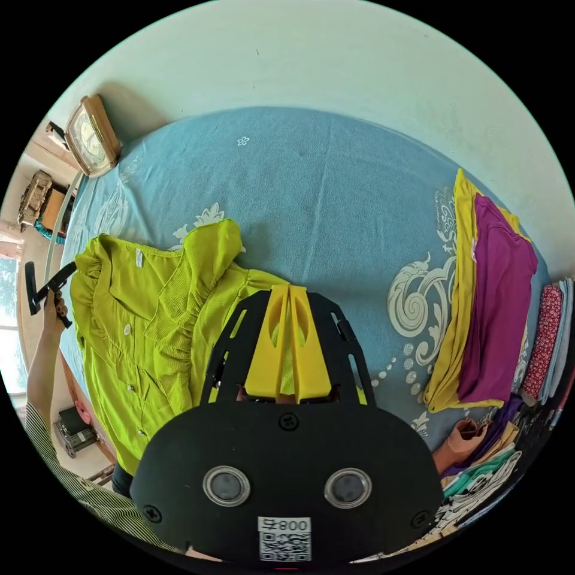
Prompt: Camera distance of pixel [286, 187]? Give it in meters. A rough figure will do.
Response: 0.18

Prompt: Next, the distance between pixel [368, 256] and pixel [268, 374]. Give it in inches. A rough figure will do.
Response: 6

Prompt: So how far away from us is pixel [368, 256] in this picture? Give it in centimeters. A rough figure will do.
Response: 17

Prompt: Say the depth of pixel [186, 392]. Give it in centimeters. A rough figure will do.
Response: 17

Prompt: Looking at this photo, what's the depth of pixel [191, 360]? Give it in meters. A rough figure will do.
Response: 0.17

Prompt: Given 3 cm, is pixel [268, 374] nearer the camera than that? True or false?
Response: False

